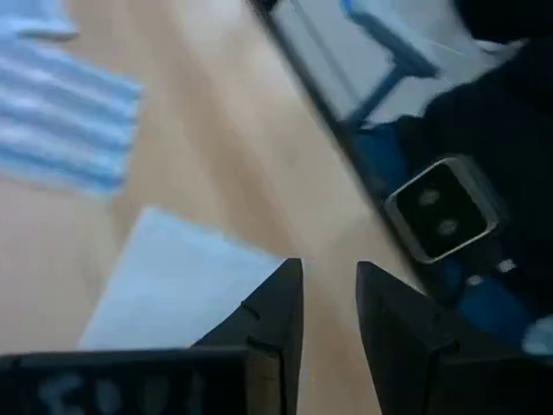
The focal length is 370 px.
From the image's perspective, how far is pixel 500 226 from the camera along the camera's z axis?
0.574ft

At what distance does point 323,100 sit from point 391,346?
212mm

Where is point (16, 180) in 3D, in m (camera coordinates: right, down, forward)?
(-0.084, -0.009, 0.125)

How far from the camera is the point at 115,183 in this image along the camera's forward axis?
14.3cm

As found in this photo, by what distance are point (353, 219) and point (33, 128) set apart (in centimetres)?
15.1

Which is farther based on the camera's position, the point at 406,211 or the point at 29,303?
the point at 406,211

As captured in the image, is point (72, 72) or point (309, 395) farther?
point (72, 72)

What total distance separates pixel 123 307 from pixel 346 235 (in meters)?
0.115

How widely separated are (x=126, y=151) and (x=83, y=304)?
2.53 inches

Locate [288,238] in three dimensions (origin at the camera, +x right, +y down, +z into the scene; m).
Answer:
(0.006, 0.014, 0.174)

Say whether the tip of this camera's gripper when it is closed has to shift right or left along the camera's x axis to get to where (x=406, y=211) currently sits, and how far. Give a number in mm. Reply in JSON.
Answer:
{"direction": "right", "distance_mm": 55}

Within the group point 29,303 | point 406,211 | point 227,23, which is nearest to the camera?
point 29,303

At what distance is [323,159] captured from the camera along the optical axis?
0.223 metres

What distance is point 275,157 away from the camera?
7.92 inches

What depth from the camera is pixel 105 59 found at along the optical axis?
17.4cm

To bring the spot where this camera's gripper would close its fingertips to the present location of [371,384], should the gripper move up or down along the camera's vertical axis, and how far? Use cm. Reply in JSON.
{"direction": "down", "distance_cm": 5.4}

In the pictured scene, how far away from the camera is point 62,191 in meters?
0.131

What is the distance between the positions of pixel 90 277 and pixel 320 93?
0.198m

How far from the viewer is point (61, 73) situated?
157 millimetres

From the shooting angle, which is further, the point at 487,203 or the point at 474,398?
the point at 487,203

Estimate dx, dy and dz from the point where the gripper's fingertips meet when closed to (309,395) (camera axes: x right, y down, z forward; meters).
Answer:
(-0.005, 0.050, 0.028)

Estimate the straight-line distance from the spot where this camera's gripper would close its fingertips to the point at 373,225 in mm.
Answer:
113

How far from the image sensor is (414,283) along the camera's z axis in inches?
8.04

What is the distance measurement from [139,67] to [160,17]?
0.049 metres

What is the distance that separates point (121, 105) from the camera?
0.165 metres

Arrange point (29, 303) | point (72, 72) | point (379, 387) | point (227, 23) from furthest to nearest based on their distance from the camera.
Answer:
point (227, 23) > point (72, 72) > point (29, 303) > point (379, 387)

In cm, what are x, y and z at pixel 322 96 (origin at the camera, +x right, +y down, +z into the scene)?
(3.3, -7.9, 26.4)
